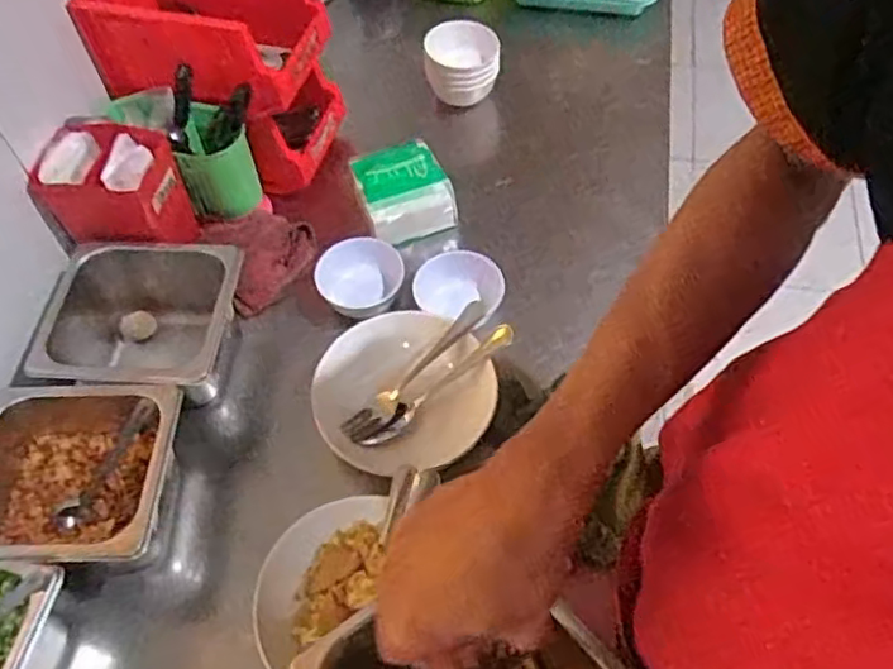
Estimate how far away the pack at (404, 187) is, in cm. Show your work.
Edge pixels: (390, 146), (422, 240)
Physical span ≈ 11.4 cm
Apparent span = √((422 − 390)² + (240 − 146)²) = 99 px
Focal length ≈ 770 px
Depth = focal length × physical span ÷ apparent span = 770 × 11.4 ÷ 99 = 88.7 cm
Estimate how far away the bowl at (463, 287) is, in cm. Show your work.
Edge pixels: (412, 287), (505, 287)
Physical span ≈ 10.0 cm
Apparent span = 505 − 412 = 93 px
Depth = focal length × physical span ÷ apparent span = 770 × 10.0 ÷ 93 = 82.8 cm
